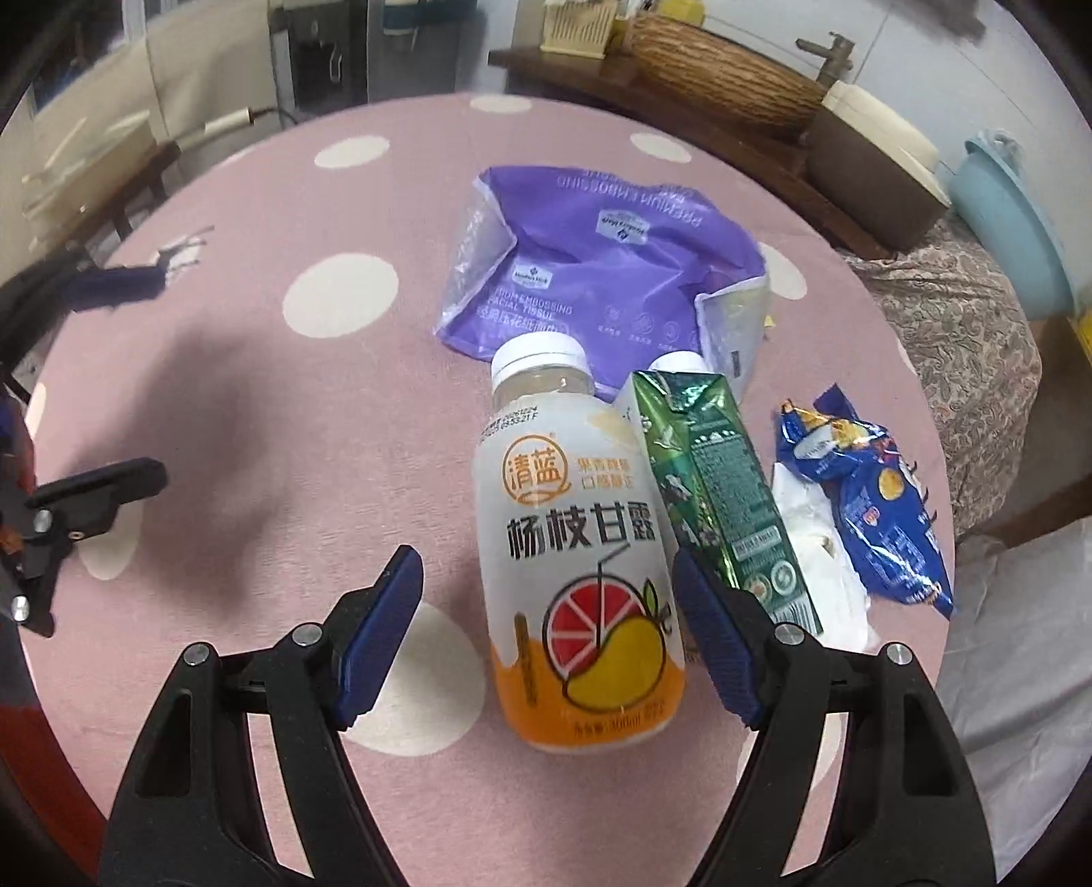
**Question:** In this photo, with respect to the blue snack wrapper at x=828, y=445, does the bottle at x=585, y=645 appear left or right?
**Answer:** left

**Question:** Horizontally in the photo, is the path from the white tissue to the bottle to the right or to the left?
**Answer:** left

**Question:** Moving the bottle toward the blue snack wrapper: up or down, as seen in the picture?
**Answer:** up

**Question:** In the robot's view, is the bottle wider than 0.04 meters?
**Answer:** yes

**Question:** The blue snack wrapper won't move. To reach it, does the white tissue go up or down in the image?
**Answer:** up

